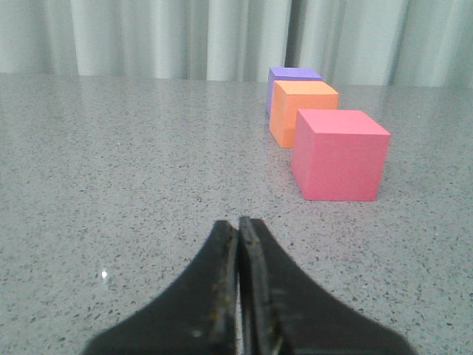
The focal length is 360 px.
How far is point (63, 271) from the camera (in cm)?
21.6
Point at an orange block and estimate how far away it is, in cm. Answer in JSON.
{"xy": [293, 95], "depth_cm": 38.0}
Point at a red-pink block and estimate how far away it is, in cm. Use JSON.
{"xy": [341, 144], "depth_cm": 28.3}
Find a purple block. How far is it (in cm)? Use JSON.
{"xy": [278, 73], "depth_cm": 48.2}
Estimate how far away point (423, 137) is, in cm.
45.6
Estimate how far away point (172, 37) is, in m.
0.666
